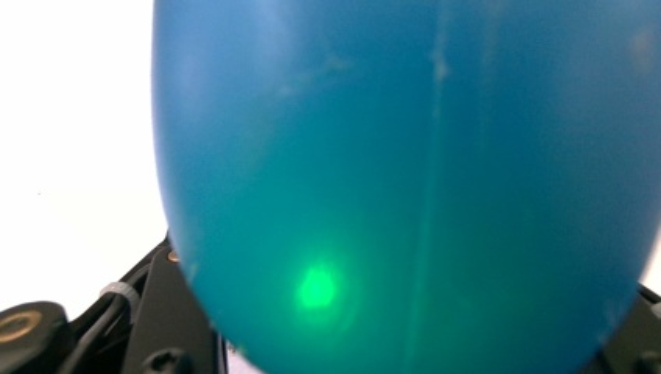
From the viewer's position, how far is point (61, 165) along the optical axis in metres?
0.217

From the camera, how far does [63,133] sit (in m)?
0.231

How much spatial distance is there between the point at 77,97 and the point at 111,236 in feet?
0.422

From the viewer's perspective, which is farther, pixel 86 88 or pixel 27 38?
pixel 27 38

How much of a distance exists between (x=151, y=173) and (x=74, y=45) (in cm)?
16.5

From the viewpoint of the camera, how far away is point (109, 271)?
0.588 feet

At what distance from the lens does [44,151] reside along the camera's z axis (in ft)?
0.730

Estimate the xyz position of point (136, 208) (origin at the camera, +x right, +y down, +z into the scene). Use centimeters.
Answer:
(-11.6, 1.2, 20.0)

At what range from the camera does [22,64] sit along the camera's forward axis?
0.269m

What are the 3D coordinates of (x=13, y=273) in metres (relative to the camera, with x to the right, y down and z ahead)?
(-0.169, 0.046, 0.179)

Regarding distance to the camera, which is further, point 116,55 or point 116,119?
point 116,55

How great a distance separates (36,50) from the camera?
0.914 feet

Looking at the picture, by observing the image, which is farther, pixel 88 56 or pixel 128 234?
pixel 88 56

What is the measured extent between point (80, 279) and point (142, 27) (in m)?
0.224

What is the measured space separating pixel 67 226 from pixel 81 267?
0.098ft

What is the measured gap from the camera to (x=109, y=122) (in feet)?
0.775

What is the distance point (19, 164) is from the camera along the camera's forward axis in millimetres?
218
